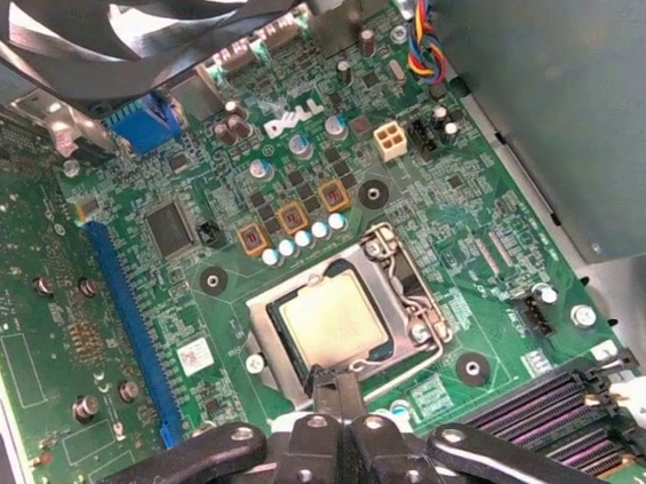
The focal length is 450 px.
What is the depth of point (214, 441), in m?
0.090
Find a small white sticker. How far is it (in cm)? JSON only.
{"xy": [194, 357], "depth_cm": 18.4}
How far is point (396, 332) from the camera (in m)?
0.169
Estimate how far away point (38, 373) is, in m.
0.129
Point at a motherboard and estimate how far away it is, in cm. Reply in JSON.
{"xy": [336, 223], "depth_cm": 17.7}
